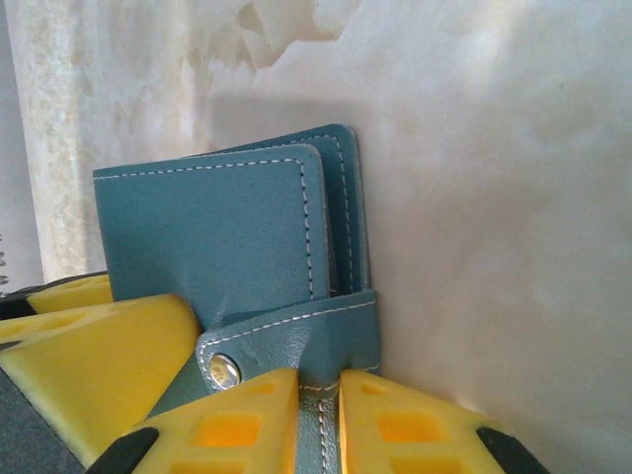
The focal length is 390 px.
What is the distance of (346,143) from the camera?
9.0 cm

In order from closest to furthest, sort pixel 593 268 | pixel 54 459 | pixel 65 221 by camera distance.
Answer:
pixel 593 268 → pixel 54 459 → pixel 65 221

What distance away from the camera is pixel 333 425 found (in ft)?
0.30

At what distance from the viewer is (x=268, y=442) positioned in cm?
6.0

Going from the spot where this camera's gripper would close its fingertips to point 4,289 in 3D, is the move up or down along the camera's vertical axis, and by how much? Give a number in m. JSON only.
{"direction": "down", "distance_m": 0.032}

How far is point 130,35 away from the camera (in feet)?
0.61

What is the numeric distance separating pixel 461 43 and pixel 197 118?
0.348ft

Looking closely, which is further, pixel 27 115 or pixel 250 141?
pixel 27 115

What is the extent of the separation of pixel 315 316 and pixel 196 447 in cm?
3.6

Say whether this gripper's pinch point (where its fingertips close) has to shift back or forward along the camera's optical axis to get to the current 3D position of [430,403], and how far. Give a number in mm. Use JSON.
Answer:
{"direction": "back", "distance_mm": 22}

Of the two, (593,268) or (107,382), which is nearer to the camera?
(593,268)

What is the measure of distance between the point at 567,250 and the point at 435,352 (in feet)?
0.11

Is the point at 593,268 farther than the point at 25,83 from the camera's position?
No

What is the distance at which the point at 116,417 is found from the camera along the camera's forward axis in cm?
8.9

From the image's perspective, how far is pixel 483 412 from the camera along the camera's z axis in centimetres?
7.8

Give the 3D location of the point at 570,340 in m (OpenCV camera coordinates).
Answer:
(0.043, 0.017, 0.065)

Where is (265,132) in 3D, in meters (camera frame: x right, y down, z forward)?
(-0.016, -0.033, 0.118)

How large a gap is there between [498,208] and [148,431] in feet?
0.23

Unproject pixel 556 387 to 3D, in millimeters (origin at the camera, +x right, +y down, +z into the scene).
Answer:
(42, 26, 67)

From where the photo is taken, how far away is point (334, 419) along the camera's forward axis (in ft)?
0.30

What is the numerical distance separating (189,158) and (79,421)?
0.211ft

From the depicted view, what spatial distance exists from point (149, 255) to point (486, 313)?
8.7 cm

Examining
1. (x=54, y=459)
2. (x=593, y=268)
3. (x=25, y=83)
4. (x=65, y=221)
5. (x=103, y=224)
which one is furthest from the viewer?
(x=25, y=83)

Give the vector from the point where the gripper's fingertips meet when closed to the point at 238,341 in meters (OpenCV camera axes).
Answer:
(-0.020, -0.011, 0.003)

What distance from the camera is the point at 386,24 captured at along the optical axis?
0.270 feet

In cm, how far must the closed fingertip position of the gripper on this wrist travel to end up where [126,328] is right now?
4.9

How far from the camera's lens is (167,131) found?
0.17 meters
